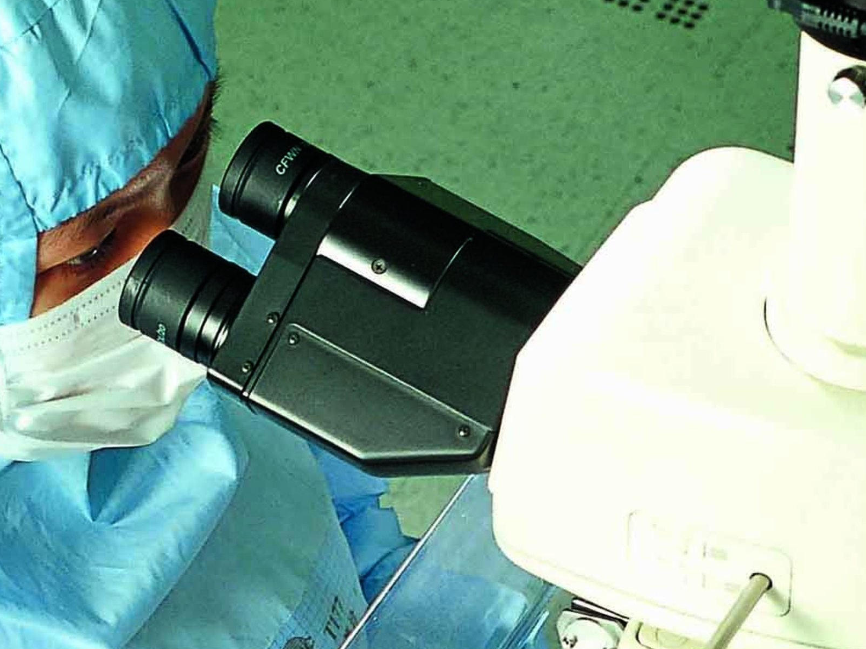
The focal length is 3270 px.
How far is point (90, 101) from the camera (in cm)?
140.7
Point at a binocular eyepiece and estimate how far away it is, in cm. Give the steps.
Location: (203, 275)
Edges: (152, 340), (303, 140)
Size in pixels = sqrt((303 - 152)^2 + (340 - 140)^2) = 251 px
Real size ≈ 8.9 cm
Distance from the camera = focal length * real size / size in pixels = 3270 * 8.9 / 251 = 115.9 cm
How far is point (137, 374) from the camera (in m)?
1.501
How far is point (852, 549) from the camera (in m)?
1.060
